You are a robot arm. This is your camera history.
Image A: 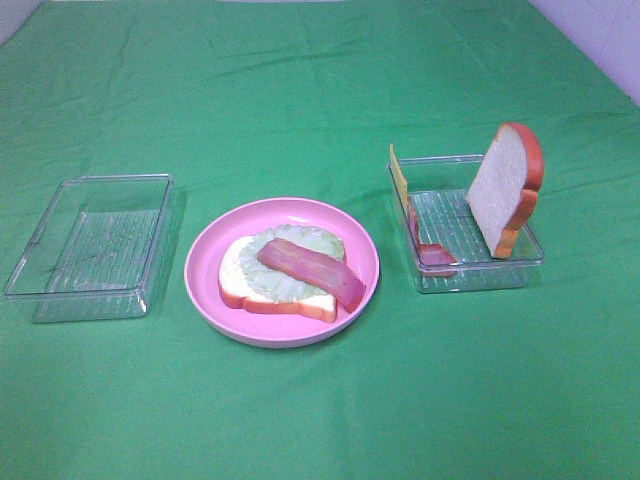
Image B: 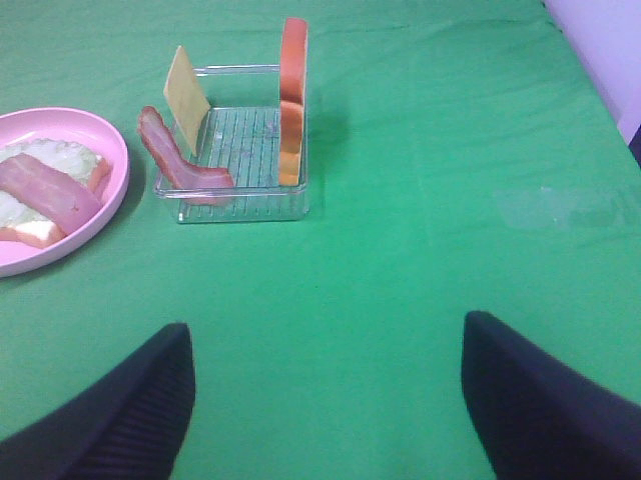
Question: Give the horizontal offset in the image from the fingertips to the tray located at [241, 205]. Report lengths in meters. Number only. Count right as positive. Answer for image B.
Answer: -0.066

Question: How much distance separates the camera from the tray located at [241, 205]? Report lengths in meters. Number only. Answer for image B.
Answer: 0.458

